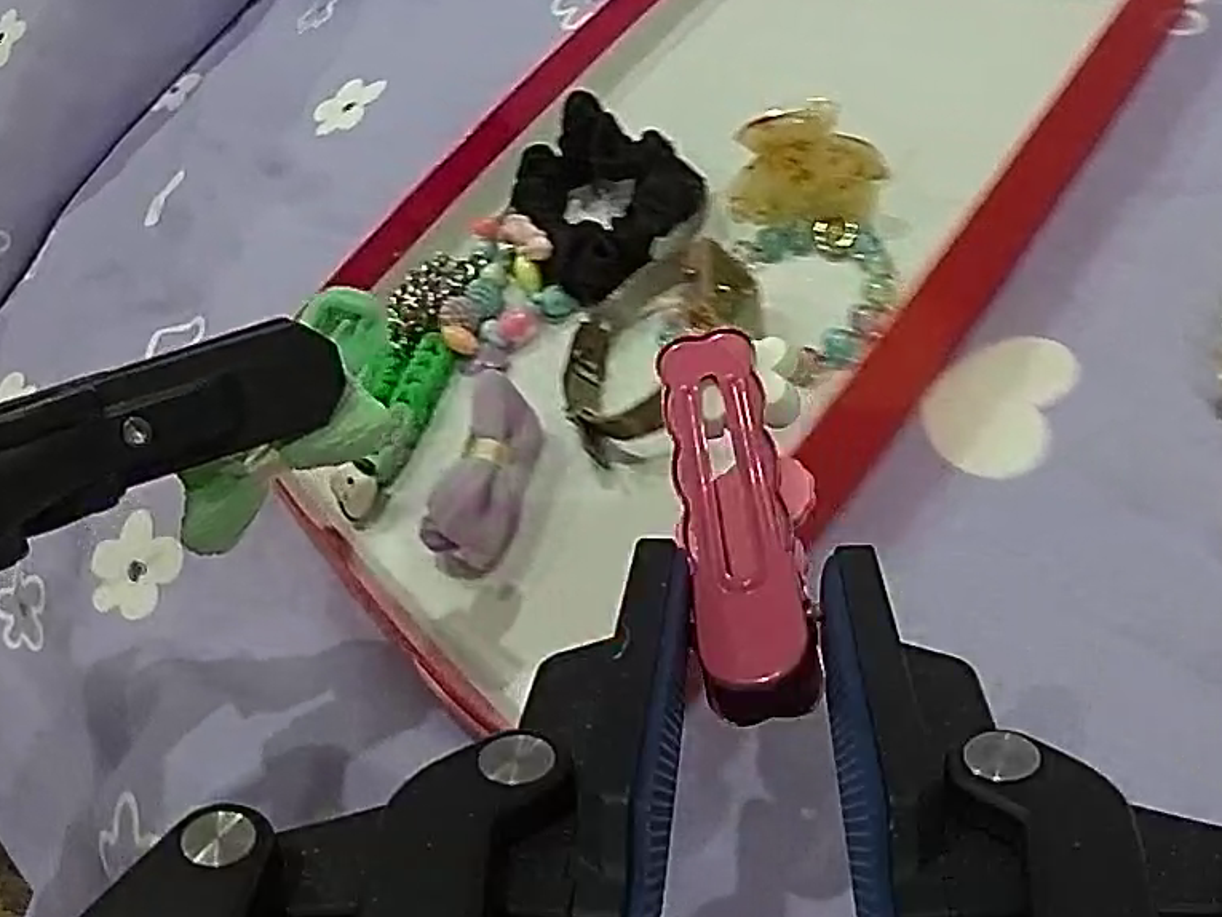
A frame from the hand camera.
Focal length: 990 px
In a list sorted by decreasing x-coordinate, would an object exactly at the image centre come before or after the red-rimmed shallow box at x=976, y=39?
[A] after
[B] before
[A] after
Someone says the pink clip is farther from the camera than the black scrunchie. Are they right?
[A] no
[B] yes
[A] no
